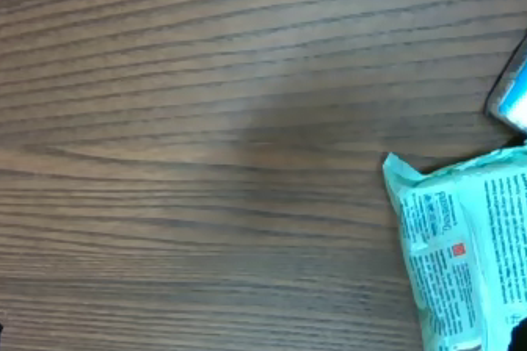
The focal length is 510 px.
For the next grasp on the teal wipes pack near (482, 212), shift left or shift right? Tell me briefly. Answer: Relative to my fingers, the teal wipes pack near (482, 212) is on my right.
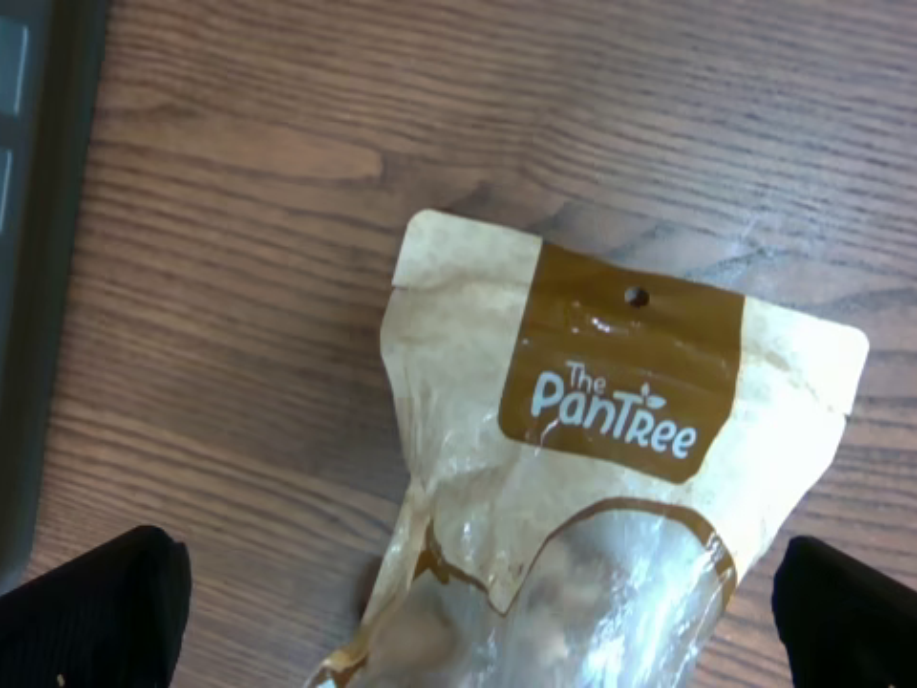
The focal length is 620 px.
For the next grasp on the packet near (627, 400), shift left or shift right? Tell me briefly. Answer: Relative to my fingers, the packet near (627, 400) is on my right.
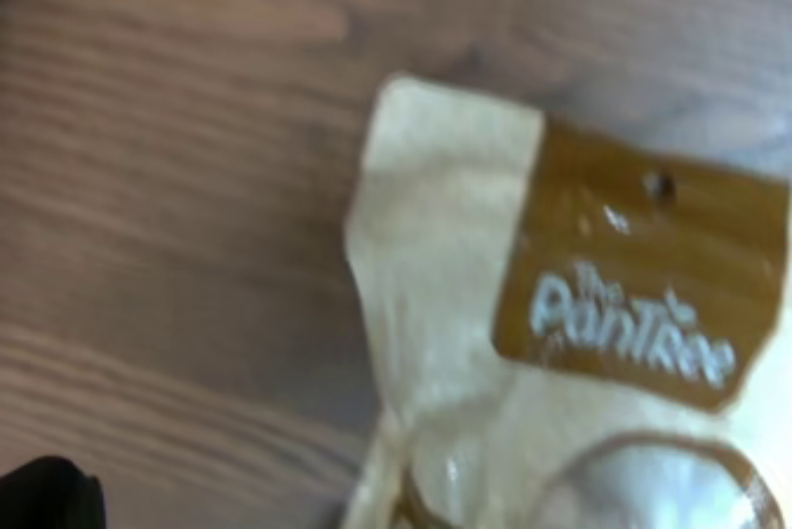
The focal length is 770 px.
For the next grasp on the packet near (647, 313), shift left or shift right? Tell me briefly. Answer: Relative to my fingers, the packet near (647, 313) is on my right.
